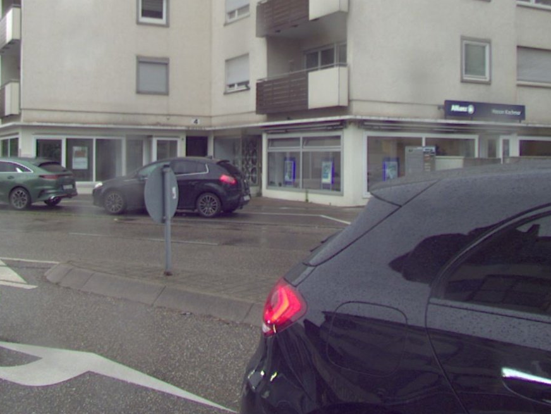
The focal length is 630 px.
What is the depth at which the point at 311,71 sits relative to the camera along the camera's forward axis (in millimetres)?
23912

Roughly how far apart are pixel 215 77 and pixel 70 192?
421 inches

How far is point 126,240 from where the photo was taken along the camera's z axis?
10955 millimetres

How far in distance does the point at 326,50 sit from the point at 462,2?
470cm

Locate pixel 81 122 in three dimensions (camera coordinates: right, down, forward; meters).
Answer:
(-7.53, -3.14, 23.57)

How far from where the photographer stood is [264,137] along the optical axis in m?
23.2

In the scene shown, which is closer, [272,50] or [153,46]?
[272,50]

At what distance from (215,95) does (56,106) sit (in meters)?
6.72

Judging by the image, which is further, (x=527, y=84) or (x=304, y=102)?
(x=527, y=84)

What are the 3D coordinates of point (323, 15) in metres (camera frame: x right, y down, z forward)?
(1.47, -5.73, 19.40)

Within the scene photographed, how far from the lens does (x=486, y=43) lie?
2213 centimetres

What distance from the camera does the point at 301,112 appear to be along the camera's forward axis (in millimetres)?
21338

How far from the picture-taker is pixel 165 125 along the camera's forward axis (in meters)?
25.6

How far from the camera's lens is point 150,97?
2504cm

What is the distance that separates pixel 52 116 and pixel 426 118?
13374 millimetres

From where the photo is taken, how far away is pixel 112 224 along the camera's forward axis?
560 inches

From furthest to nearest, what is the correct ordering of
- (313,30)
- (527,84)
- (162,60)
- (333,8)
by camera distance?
(162,60) → (527,84) → (313,30) → (333,8)

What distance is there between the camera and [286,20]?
2321cm

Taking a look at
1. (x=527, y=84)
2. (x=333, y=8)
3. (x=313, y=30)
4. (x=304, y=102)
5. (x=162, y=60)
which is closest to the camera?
(x=333, y=8)

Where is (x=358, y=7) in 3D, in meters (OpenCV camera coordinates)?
(2.49, -5.83, 19.04)

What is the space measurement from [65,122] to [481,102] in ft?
48.7

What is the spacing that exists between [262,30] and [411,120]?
6251 millimetres

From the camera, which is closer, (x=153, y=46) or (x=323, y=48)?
(x=323, y=48)
